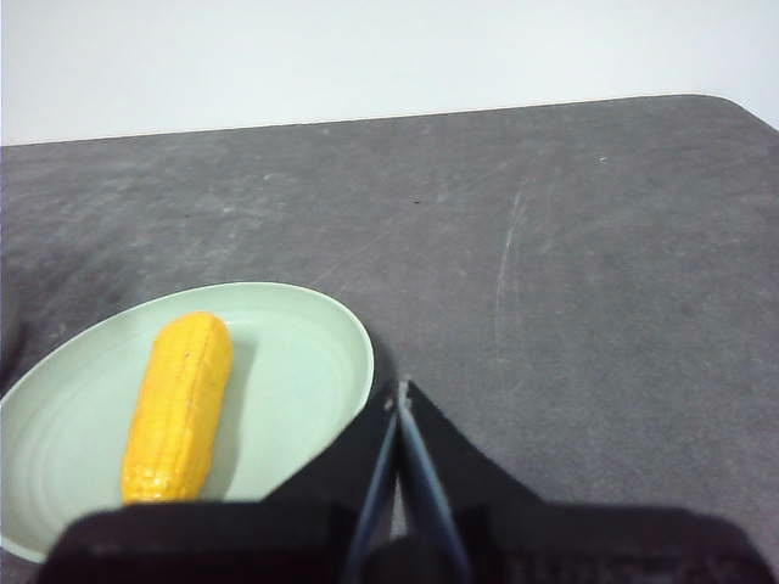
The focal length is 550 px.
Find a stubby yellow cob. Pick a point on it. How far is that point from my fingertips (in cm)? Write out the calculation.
Where the fingertips would meet: pixel (398, 396), depth ≈ 13.4 cm
Stubby yellow cob: pixel (178, 405), depth ≈ 26.0 cm
Forward = object depth - fingertip depth = 26.0 - 13.4 = 12.6 cm
Right of the fingertips ≈ -10.4 cm
Down from the fingertips ≈ 2.9 cm
Total distance = √(forward² + right² + down²) = √(12.6² + (-10.4)² + 2.9²) = 16.6 cm
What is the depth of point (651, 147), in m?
0.57
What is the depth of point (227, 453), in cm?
27.8
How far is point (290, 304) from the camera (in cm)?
35.9
